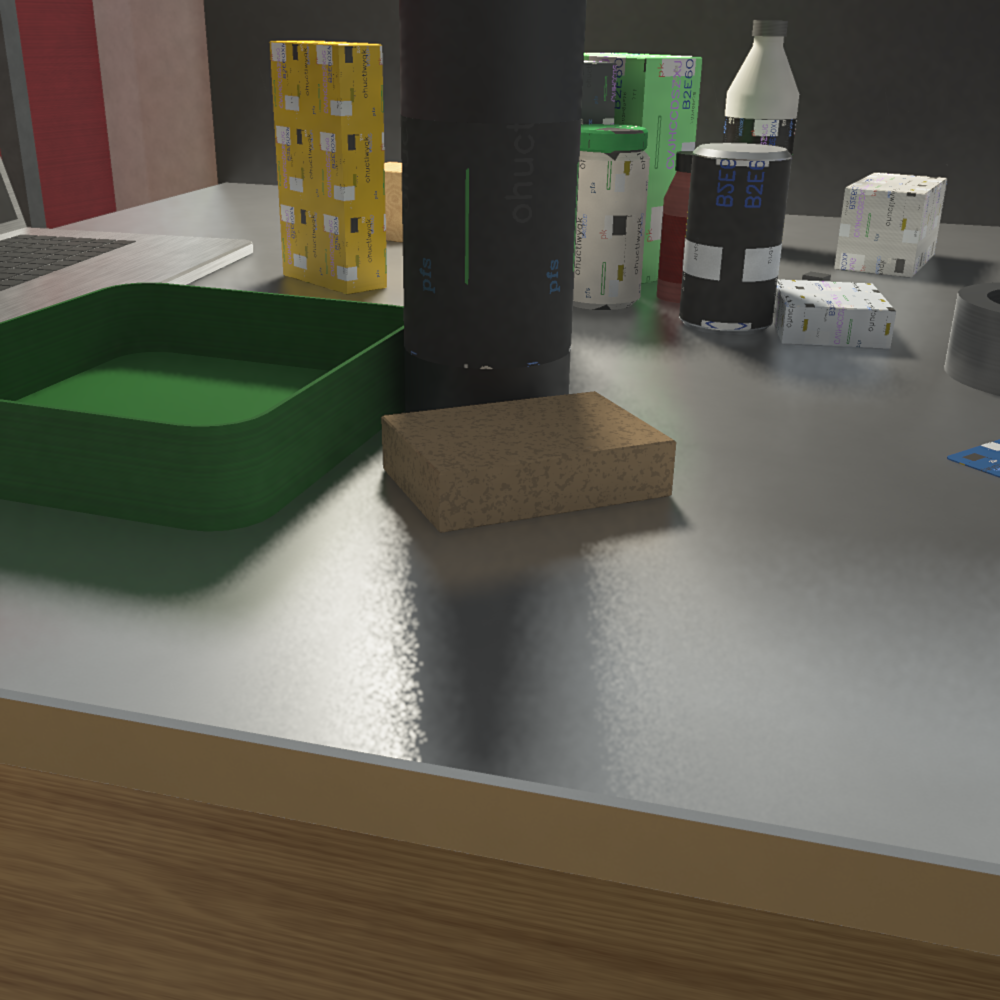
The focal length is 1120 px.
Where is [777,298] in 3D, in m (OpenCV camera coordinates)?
(0.197, -0.143, 0.792)

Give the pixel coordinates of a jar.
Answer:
(610,216)

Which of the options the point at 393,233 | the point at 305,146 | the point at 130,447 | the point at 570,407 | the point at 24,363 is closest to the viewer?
the point at 130,447

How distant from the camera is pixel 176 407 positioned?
60.1cm

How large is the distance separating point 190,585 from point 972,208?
42.69 inches

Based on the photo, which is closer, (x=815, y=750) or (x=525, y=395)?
(x=815, y=750)

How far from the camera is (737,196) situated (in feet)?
2.411

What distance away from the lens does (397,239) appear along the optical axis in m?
1.072

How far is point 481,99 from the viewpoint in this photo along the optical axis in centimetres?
50.1

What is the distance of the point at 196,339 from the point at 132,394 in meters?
0.082

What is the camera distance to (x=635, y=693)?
0.359 metres

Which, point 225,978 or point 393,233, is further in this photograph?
point 225,978

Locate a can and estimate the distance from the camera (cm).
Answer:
[734, 237], 74.5 cm

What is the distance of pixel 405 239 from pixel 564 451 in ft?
0.492

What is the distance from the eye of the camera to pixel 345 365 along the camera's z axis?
0.530m

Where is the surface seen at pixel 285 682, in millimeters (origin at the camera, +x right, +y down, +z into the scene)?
(-69, 59, 361)

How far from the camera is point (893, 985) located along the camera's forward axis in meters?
1.178

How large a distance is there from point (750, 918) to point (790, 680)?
3.294 ft

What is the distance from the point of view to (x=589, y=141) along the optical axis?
2.588 feet
